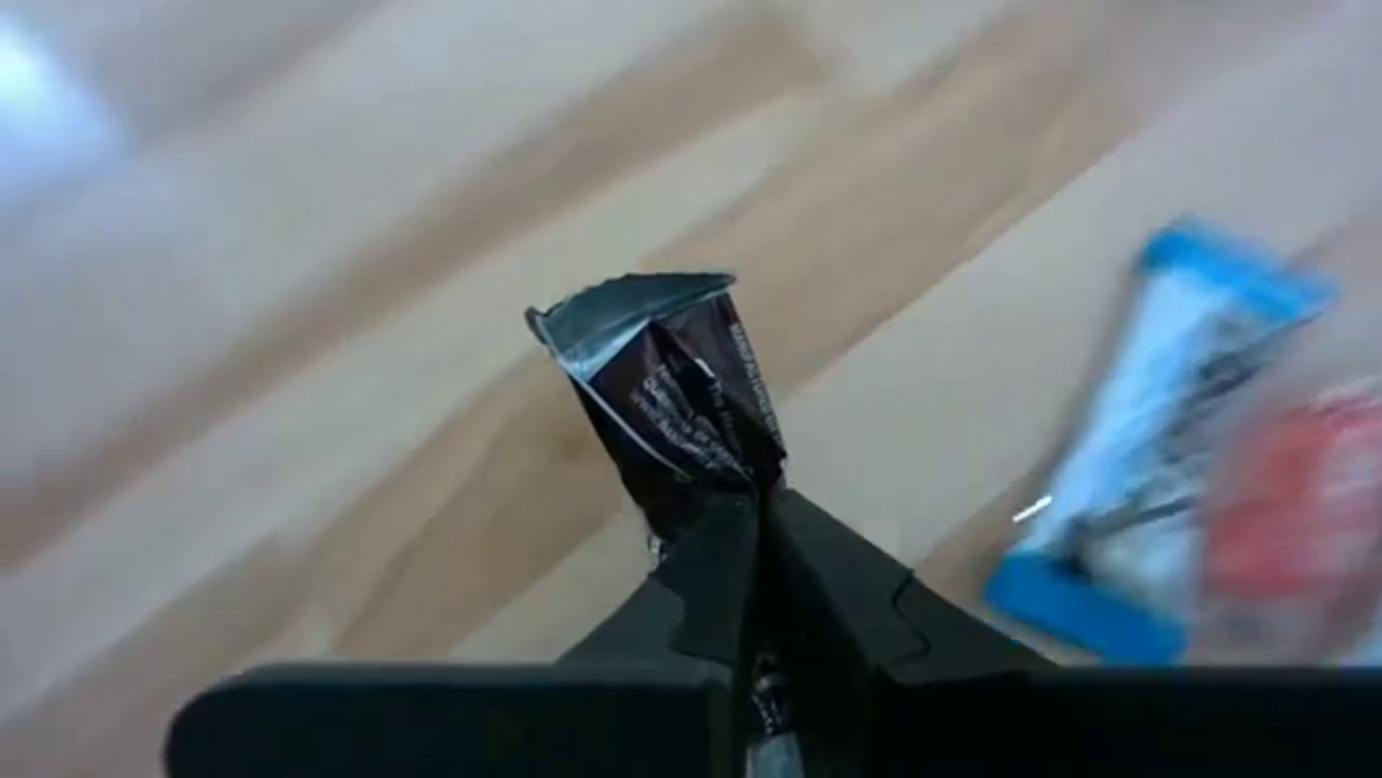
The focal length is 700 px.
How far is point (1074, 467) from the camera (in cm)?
13.8
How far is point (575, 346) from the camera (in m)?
0.10
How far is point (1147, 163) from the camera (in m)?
0.16
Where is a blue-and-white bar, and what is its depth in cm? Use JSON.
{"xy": [1134, 467], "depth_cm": 13.6}
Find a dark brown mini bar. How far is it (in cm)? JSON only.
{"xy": [674, 400], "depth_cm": 10.4}
